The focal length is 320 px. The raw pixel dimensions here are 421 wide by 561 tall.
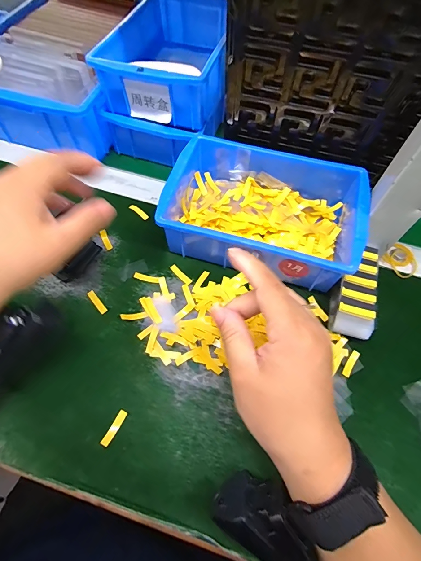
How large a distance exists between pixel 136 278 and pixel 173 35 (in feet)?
1.200

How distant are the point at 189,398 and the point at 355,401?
0.150 metres

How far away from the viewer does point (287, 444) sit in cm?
17.6

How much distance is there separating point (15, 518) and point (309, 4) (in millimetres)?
632

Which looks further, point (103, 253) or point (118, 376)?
point (103, 253)

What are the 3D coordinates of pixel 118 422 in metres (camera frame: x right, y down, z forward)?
(-0.079, 0.122, 0.271)

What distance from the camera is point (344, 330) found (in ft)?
0.975

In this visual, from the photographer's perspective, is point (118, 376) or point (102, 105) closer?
point (118, 376)

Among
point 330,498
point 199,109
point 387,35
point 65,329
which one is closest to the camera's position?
point 330,498

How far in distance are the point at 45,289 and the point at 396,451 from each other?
1.192ft

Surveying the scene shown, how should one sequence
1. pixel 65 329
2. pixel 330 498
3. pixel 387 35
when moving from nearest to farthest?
1. pixel 330 498
2. pixel 387 35
3. pixel 65 329

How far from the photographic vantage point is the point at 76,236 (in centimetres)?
23.2

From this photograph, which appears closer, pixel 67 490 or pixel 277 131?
pixel 67 490

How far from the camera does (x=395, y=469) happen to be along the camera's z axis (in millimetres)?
263

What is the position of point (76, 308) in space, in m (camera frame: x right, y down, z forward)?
(-0.138, 0.029, 0.325)

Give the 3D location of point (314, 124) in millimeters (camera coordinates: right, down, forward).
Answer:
(107, -160, 324)

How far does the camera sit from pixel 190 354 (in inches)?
11.86

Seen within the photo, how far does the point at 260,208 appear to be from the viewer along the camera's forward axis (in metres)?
0.363

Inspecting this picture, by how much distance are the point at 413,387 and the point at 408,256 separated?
0.147 m

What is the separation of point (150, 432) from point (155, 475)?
3.1 cm

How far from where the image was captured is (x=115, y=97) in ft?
1.193

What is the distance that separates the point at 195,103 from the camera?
341 millimetres

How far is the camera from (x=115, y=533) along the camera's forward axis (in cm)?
31.0
